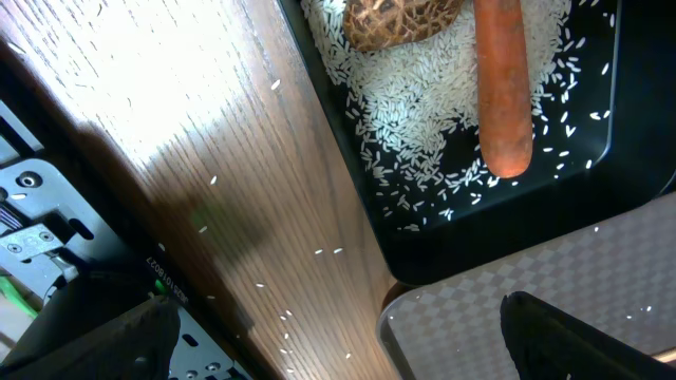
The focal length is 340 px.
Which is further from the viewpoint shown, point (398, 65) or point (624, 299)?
point (624, 299)

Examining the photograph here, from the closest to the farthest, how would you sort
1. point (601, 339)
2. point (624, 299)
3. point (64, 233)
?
1. point (601, 339)
2. point (64, 233)
3. point (624, 299)

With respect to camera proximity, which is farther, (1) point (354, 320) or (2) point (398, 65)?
(1) point (354, 320)

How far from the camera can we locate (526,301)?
0.09 m

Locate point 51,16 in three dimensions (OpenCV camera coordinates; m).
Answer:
(-0.137, -0.083, 0.161)

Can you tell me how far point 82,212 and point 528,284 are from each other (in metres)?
0.33

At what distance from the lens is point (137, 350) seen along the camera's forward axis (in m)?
0.08

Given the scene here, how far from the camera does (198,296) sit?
255 mm

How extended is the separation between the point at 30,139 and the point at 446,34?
221 mm

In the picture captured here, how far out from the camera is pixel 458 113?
210mm

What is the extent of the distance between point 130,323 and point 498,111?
0.614 ft

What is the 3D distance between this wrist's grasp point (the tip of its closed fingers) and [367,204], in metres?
0.14

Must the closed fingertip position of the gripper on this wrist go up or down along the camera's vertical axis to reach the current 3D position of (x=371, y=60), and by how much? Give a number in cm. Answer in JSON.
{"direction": "up", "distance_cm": 10.5}

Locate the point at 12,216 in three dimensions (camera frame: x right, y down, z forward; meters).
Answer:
(-0.169, 0.013, 0.175)

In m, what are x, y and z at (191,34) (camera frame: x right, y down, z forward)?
(-0.075, -0.079, 0.172)

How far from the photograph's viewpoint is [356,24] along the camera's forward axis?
0.526 ft

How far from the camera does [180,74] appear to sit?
181 millimetres

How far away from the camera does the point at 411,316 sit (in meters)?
0.30

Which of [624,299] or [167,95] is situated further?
[624,299]

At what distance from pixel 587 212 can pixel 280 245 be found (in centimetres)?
21.3

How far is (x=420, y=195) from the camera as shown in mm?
239

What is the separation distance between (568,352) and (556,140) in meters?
0.20

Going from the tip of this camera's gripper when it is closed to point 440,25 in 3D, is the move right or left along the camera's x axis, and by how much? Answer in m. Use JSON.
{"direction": "right", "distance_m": 0.050}

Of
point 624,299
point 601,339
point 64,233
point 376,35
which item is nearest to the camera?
point 601,339

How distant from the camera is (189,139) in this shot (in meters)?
0.20

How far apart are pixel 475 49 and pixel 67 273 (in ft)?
0.87

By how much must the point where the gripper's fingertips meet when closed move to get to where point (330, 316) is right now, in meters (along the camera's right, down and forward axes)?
(-0.008, 0.075, 0.201)
